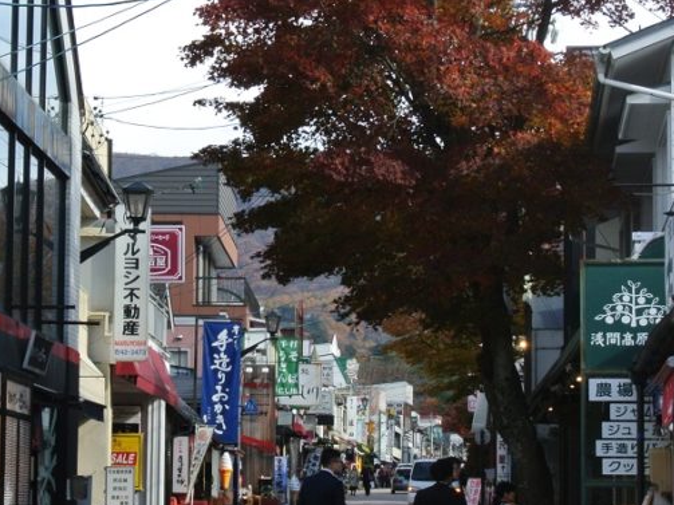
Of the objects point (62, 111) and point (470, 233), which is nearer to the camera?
point (470, 233)

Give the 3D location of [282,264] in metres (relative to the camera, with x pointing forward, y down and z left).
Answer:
(25.63, 0.18, 0.82)

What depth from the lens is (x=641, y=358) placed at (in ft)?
49.4

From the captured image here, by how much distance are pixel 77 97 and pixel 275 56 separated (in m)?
8.32

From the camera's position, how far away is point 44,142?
27.4 metres

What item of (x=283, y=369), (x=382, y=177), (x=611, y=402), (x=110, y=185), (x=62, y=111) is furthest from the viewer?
(x=283, y=369)

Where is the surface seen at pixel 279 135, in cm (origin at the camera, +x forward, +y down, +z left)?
(2405, -163, 81)

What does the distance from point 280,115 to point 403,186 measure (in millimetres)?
2060

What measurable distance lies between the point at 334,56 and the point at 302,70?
1.52 feet

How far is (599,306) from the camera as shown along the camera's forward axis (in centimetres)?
1801

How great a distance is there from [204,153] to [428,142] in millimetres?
3474

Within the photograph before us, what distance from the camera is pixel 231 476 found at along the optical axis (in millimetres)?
55577

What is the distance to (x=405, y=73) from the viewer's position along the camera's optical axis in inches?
923

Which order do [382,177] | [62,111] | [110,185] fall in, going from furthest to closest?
[110,185]
[62,111]
[382,177]

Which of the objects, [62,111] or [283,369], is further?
[283,369]

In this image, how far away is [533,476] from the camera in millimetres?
24604

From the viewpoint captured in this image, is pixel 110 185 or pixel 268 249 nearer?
pixel 268 249

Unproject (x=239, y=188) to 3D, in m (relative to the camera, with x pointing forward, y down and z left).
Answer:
(25.22, -0.95, 1.44)

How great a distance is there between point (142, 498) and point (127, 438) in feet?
16.3

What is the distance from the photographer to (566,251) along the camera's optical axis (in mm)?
29831

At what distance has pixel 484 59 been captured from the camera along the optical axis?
23.0 m

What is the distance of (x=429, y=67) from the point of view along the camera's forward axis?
22.7 m

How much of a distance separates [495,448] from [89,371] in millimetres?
15329
